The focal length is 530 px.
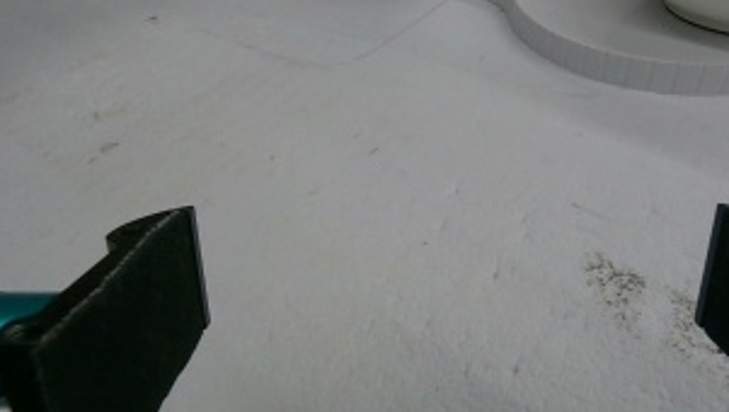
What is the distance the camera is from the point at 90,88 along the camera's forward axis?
29.8 cm

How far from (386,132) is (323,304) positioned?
91mm

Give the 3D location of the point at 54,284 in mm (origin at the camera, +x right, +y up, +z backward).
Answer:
(-110, -28, -193)

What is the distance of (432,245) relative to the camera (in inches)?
7.11

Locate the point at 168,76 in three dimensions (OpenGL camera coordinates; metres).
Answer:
(-0.108, 0.072, -0.297)

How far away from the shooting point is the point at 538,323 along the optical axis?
15.3cm

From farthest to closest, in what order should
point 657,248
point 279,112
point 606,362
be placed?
1. point 279,112
2. point 657,248
3. point 606,362

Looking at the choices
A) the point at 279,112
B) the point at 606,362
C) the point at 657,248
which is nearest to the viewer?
the point at 606,362

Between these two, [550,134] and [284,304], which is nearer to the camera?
[284,304]

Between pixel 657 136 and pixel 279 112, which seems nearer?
pixel 657 136

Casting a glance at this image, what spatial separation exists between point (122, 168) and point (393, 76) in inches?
5.25

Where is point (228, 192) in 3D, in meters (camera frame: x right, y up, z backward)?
(-0.054, 0.005, -0.216)

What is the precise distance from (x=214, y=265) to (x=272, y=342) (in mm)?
42

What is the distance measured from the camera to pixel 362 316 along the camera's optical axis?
16.5 cm

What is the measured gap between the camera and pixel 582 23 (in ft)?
0.825

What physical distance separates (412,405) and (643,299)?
0.250 feet

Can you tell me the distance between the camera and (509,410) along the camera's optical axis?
13.7cm

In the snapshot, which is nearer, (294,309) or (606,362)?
(606,362)

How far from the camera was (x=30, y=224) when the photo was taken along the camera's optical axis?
0.220 m

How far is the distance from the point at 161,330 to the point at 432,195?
0.438 ft

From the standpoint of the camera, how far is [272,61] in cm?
29.1

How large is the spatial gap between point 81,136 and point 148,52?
8.4 centimetres

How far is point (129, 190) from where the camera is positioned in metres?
0.227
